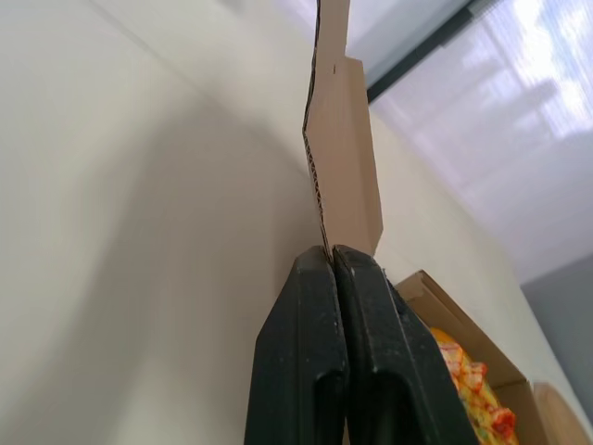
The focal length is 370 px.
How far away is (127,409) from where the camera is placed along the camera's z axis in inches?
5.26

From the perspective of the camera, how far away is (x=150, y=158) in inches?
8.35

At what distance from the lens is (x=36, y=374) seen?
12.0 cm

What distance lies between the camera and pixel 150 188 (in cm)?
19.9

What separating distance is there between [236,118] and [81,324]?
21.8 centimetres

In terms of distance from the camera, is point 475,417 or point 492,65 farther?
point 492,65

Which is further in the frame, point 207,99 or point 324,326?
point 207,99

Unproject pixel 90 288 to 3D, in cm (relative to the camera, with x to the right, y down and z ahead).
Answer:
(-8.4, 2.6, 14.7)

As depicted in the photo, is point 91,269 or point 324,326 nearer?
point 324,326

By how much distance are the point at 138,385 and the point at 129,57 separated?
215mm

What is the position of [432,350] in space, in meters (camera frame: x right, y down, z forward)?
(0.023, 0.021, 0.061)

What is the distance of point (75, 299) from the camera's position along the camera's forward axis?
14.1 centimetres

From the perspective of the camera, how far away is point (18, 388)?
0.375ft

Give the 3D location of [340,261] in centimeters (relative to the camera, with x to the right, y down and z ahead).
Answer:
(0.9, 0.8, 8.0)

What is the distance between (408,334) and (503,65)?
99.1 cm

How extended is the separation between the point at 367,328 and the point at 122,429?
115 mm

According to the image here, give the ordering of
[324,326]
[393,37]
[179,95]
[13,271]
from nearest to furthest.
[324,326] < [13,271] < [179,95] < [393,37]

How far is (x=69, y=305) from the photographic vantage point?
138mm

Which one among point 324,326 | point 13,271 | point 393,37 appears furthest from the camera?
point 393,37

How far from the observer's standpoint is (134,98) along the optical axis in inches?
9.11

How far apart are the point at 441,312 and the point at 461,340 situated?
0.04 m

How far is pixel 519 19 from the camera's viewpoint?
2.608 feet

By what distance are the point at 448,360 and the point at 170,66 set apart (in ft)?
1.09
